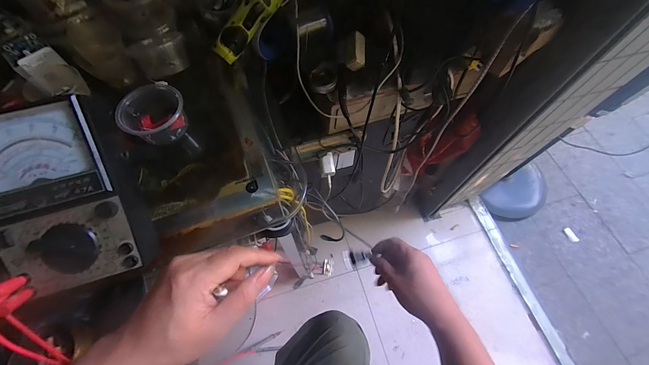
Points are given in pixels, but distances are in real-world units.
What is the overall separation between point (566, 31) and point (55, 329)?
0.903 m

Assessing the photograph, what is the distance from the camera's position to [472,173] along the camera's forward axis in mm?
816

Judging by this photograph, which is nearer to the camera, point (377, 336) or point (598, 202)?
point (377, 336)

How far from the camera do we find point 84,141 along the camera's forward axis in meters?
0.234

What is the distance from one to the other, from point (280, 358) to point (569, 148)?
6.312 ft

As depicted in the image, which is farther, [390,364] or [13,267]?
[390,364]

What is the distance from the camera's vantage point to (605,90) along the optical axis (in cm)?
62.7

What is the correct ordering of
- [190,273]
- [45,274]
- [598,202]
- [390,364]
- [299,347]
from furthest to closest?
[598,202]
[390,364]
[299,347]
[45,274]
[190,273]

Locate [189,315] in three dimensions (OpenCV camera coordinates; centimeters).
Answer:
(-11.1, 11.0, 22.5)

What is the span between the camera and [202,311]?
23.2 cm

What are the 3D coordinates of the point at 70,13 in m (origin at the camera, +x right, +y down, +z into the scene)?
(-0.333, -0.221, 0.359)

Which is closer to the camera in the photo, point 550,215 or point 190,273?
point 190,273

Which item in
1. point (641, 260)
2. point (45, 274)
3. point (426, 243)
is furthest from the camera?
point (641, 260)

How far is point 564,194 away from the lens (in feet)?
4.995

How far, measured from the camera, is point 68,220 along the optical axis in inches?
9.69

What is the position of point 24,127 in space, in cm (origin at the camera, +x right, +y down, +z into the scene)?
(-25.4, -4.7, 23.1)

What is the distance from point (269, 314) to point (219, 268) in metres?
0.874

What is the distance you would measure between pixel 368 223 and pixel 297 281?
393 mm

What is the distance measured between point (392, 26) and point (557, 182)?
1626 mm

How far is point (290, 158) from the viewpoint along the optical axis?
1.768 ft

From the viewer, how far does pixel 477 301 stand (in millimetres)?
1039

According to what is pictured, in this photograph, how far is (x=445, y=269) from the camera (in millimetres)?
1068
